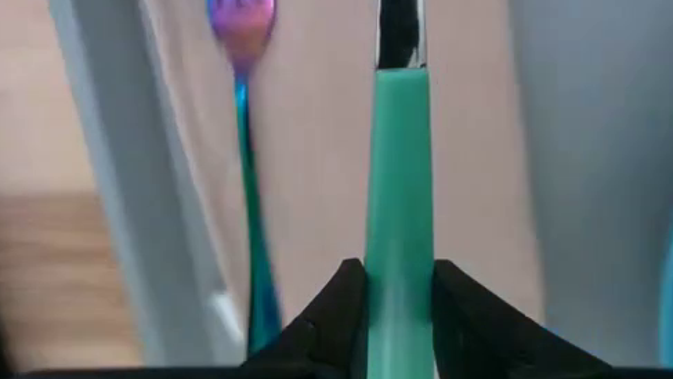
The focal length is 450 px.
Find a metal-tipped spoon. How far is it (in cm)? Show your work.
Position in the image: (400, 159)
Edge pixels: (368, 200), (432, 200)
Span in the image = 432 - 368 = 64 px
Real span ~ 1.4 cm
Distance = focal length * real span / span in the image = 450 * 1.4 / 64 = 9.8 cm
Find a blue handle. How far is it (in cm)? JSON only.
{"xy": [245, 104], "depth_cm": 17.5}
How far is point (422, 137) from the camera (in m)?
0.096
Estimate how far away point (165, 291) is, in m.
0.194
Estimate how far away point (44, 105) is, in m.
0.189
